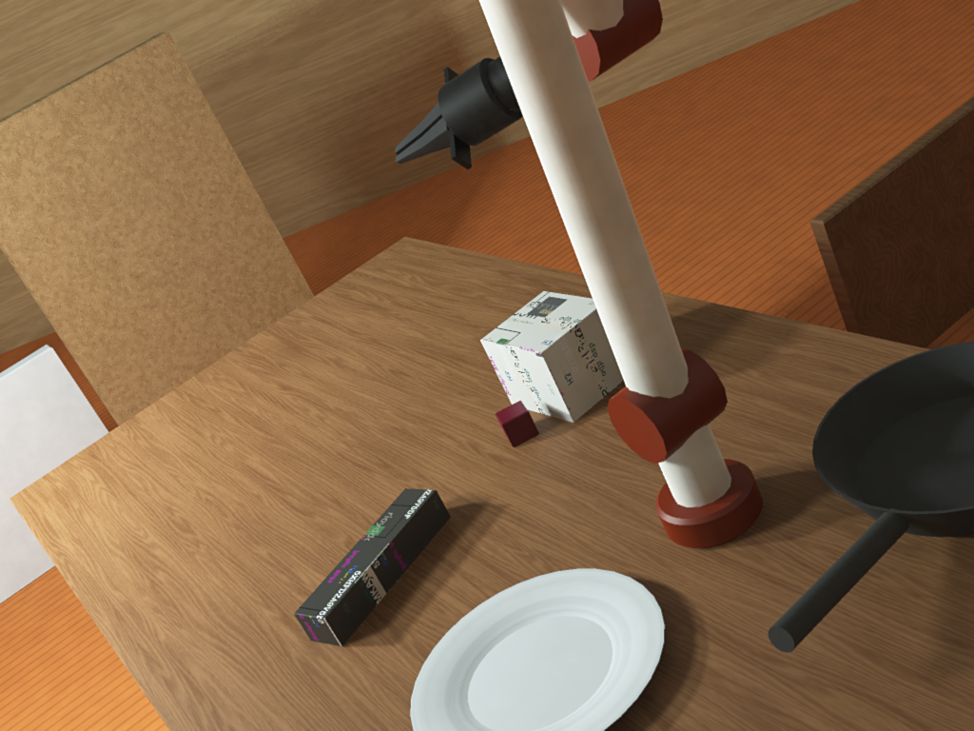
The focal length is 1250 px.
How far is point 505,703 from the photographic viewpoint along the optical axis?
105.6 cm

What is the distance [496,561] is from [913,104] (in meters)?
2.59

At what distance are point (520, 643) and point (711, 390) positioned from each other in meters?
0.28

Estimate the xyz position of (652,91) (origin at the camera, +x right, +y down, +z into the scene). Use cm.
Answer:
(58.6, -96.6, 443.2)

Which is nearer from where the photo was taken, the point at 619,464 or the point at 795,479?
the point at 795,479

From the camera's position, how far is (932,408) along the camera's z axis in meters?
1.15

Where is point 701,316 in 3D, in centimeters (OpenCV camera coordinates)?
(25.6, -5.8, 149.8)

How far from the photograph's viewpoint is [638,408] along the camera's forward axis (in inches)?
41.82

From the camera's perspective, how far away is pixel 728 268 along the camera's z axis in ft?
9.91

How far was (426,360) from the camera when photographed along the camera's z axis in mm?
1722

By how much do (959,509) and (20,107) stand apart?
4330mm

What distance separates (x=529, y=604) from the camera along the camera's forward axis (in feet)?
3.76

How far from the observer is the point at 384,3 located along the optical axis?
4.39m

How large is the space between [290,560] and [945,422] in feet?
2.35

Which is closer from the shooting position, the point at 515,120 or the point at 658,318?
the point at 658,318

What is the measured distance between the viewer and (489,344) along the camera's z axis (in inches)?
57.24

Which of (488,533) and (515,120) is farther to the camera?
(488,533)
